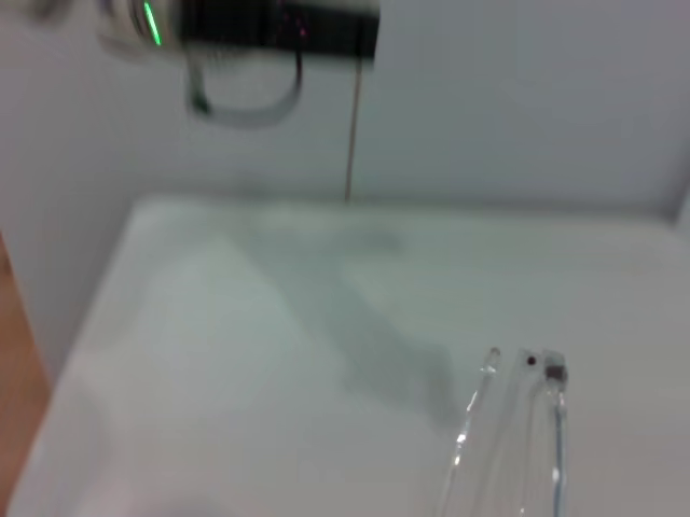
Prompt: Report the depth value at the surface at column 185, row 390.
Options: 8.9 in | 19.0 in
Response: 19.0 in

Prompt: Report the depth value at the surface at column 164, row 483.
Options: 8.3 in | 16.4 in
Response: 16.4 in

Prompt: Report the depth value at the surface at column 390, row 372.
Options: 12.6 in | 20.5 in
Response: 20.5 in

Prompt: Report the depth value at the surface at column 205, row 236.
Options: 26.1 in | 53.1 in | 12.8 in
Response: 26.1 in

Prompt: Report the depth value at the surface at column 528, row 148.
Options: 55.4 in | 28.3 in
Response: 28.3 in

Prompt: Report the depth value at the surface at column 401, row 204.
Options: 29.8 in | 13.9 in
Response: 29.8 in

